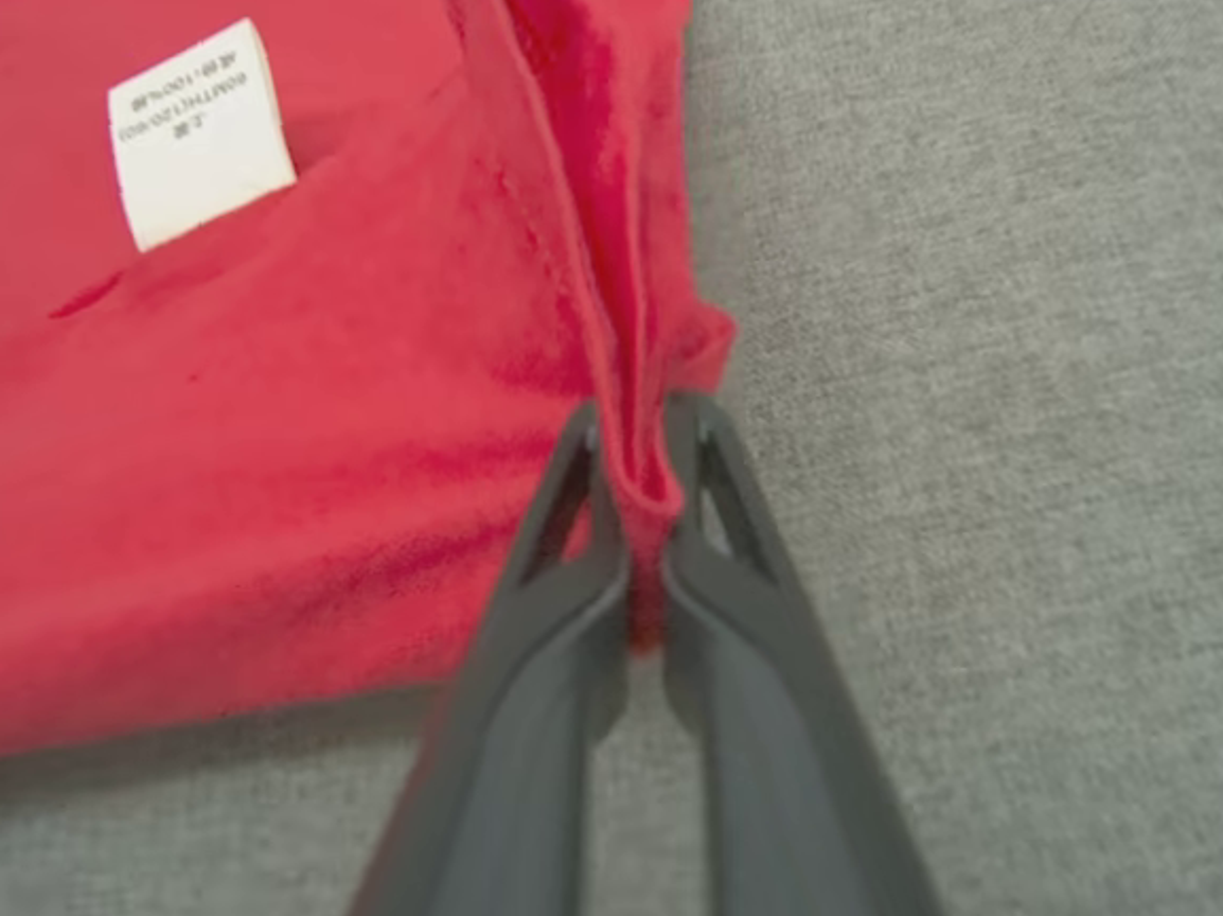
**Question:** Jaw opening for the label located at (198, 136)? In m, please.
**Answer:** 0.025 metres wide.

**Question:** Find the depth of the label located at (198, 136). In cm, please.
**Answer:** Close to 15.0 centimetres.

